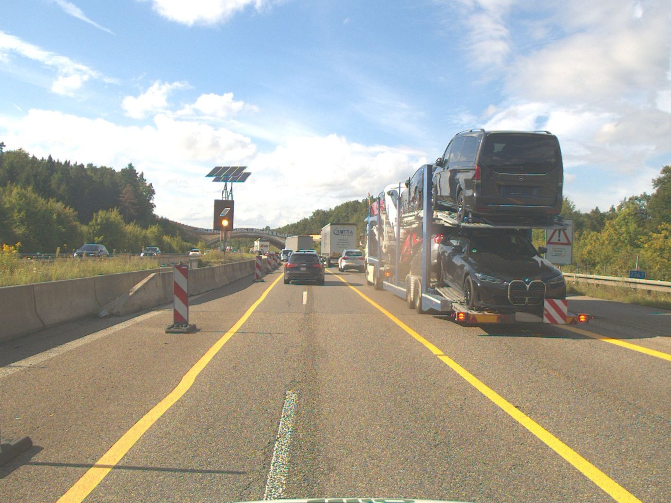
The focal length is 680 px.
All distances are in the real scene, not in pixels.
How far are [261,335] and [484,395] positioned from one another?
5.71 m

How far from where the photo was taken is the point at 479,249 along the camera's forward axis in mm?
13756

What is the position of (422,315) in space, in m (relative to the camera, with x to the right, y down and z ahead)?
(2.14, 1.49, 16.69)

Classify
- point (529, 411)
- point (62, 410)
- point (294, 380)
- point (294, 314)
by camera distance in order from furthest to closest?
point (294, 314) > point (294, 380) > point (529, 411) > point (62, 410)

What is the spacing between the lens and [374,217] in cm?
2782

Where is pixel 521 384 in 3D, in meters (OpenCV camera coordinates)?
(2.18, 1.48, 7.98)

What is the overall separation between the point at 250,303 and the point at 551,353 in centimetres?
1057

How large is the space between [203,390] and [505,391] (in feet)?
11.0

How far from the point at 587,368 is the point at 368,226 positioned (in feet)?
73.1

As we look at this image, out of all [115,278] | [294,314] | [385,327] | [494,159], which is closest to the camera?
[494,159]

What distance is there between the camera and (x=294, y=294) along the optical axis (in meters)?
23.4

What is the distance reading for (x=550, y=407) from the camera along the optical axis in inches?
264

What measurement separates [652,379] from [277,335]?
243 inches

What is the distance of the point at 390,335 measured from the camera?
41.4ft

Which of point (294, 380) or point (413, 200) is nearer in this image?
point (294, 380)

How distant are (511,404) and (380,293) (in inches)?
721

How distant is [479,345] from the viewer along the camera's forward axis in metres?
11.3

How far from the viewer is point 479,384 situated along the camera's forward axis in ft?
26.0

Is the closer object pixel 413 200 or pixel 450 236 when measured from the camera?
pixel 450 236

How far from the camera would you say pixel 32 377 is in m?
4.78

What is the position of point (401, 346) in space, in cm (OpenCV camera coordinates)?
(106, 147, 1097)

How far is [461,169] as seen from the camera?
15735mm

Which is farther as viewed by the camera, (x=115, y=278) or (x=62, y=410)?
(x=115, y=278)
